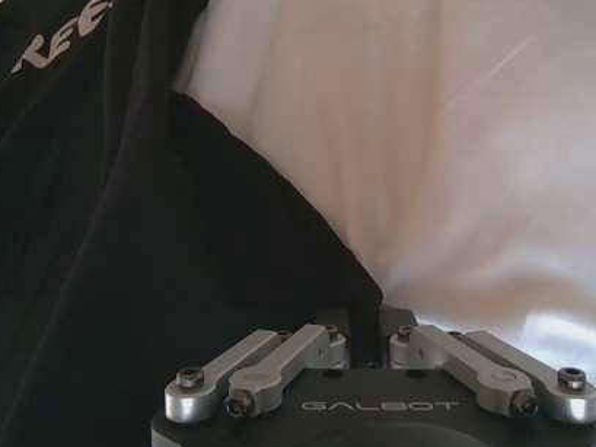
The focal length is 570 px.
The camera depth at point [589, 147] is 18 centimeters.
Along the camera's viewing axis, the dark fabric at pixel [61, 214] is 37 centimeters out.
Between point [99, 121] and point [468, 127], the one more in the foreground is point [468, 127].
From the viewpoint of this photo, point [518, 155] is 19 centimeters away.
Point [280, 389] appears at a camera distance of 13 centimeters.
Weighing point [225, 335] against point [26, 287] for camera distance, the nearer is point [225, 335].
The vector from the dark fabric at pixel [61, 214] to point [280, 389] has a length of 28 centimeters.
